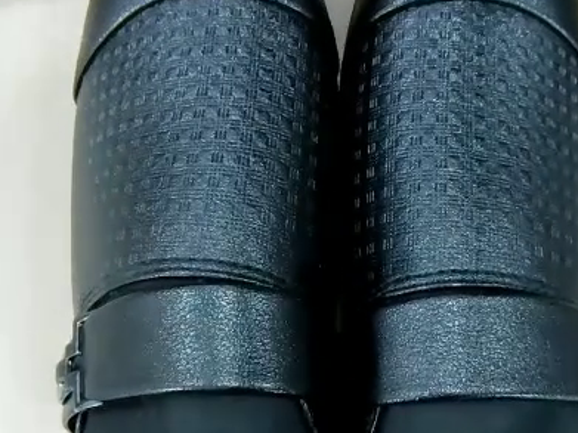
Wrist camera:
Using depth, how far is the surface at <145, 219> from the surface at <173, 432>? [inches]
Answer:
1.8 in
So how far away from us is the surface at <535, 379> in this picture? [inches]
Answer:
3.9 in
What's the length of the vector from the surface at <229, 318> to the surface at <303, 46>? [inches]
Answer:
2.7 in
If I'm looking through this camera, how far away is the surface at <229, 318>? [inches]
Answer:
4.1 in
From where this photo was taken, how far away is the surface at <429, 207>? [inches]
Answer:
4.4 in
